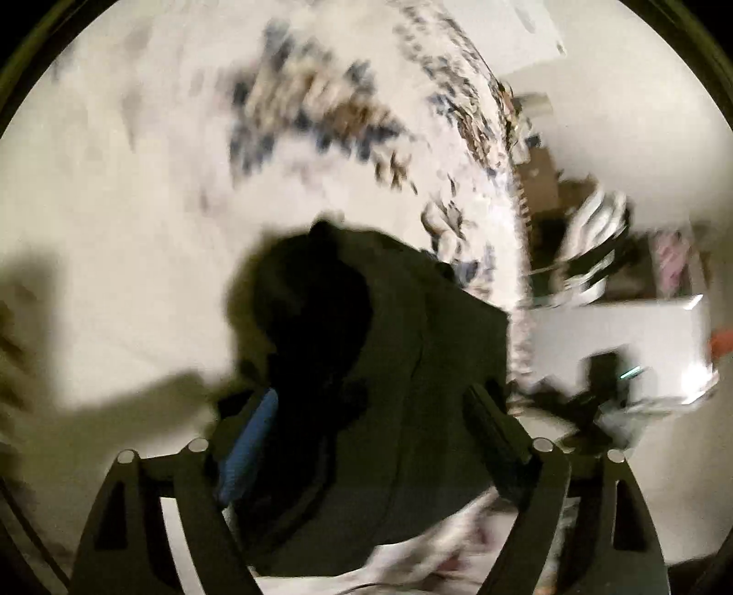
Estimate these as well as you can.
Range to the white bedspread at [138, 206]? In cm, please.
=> 10.4
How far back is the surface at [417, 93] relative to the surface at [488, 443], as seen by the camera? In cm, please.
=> 22.7
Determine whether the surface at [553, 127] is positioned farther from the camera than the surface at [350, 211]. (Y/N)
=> Y.
